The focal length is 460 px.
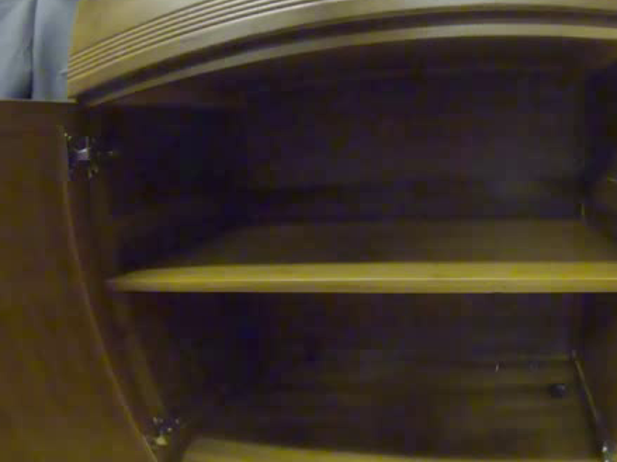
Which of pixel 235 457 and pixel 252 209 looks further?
pixel 252 209

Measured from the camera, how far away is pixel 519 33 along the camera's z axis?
10.72 inches

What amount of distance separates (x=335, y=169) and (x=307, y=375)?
378mm

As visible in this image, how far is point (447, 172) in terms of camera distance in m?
0.594

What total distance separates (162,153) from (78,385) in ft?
1.067

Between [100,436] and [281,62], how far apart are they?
17.39 inches

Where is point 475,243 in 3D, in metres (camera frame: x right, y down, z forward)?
(0.171, 0.013, 0.441)

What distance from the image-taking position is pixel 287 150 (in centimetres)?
67.1

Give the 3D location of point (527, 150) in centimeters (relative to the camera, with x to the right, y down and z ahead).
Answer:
(28.5, -13.1, 54.7)

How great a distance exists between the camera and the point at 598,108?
17.09 inches

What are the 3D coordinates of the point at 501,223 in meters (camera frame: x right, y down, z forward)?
(0.240, -0.014, 0.531)

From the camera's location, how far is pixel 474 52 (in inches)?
14.41

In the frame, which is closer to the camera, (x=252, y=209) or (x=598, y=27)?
(x=598, y=27)

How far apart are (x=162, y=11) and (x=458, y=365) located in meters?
0.704

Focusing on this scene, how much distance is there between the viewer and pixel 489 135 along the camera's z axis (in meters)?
0.563

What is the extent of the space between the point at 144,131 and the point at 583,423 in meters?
0.708

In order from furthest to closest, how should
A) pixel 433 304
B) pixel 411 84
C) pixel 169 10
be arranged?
pixel 433 304 > pixel 411 84 > pixel 169 10

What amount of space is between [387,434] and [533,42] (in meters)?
0.529

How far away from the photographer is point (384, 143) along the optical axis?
0.618 m

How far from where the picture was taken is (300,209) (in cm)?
68.3

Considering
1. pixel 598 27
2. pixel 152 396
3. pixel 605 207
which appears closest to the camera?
pixel 598 27

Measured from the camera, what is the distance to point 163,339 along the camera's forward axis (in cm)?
53.9

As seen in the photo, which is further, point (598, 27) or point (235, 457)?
point (235, 457)
